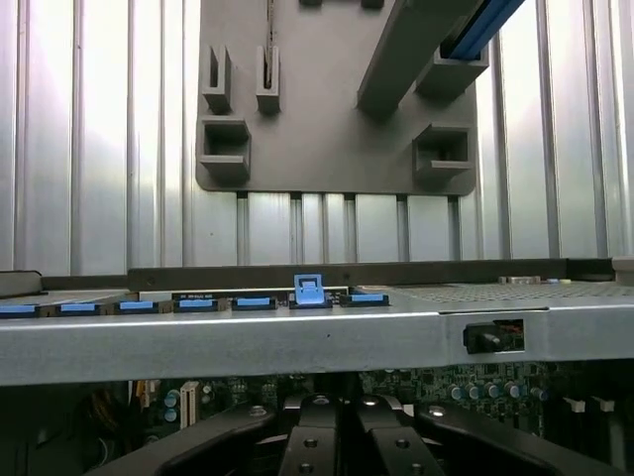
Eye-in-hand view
Identify the one closer to the camera: the tray seen at (x=327, y=149) or pixel (x=163, y=404).
Answer:
pixel (x=163, y=404)
Which sits closer to the camera, pixel (x=493, y=133) or pixel (x=279, y=346), in this frame?
Answer:
Pretty sure it's pixel (x=279, y=346).
Give me the range from the camera to pixel (x=223, y=40). I need it in cm.
Answer:
Pixel (x=223, y=40) sits about 28.8 cm away.
what is distance of pixel (x=511, y=216) to the camera
I need it in cm.
Answer:
Depth: 29.9 cm.
What's the z-distance of pixel (x=574, y=376) from the camera? I need it in cm.
Answer:
Estimated at 27.2 cm.
Please tell me the depth of pixel (x=281, y=272) as seen from the camera. I need it in cm.
Answer:
It's roughly 27.3 cm from the lens.
For the log: distance between the tray seen at (x=327, y=149) and pixel (x=493, y=133)? I need it in cm.
Answer:
~13.3 cm
